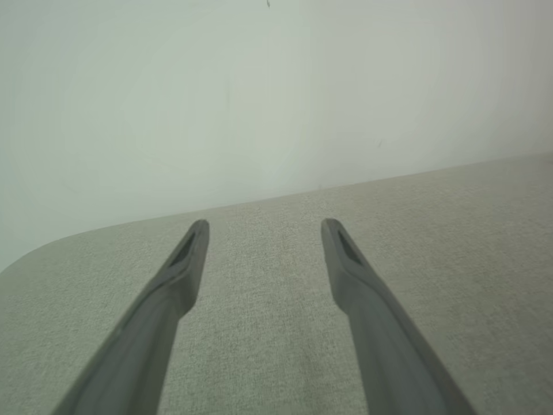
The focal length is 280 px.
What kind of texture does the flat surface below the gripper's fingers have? It has a fine, speckled texture.
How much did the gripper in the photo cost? Can't tell from the photo
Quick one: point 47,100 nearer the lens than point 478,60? Yep.
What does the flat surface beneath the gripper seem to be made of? It seems to be made of a fabric-like material.
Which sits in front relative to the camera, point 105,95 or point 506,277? Point 506,277.
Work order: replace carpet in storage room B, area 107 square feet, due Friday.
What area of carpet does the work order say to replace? The work order says to replace 107 square feet of carpet.
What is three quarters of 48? 36
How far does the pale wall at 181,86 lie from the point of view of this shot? 46.9 centimeters.
